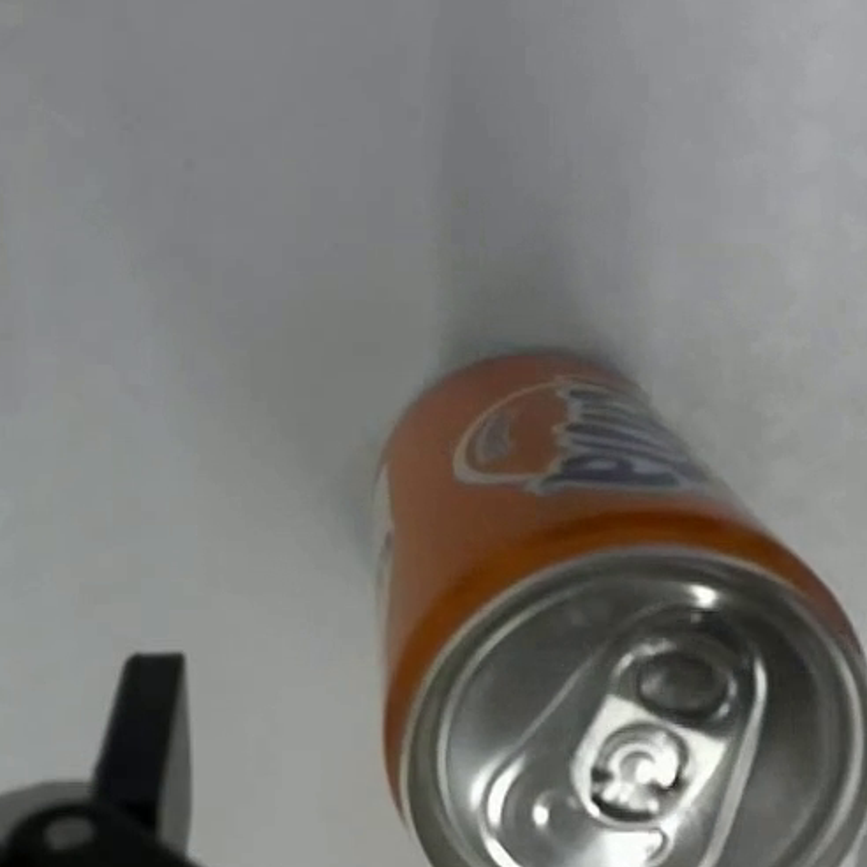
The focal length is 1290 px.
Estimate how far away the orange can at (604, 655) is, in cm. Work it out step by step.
Actual size ~ 5.2 cm
Opposite edges: (416, 835), (751, 517)
Apparent size = sqrt((751 - 416)**2 + (835 - 517)**2) = 462 px
Depth = focal length * actual size / apparent size = 1290 * 5.2 / 462 = 14.5 cm
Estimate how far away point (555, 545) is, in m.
0.142
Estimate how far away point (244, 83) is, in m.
0.220
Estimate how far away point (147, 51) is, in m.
0.219
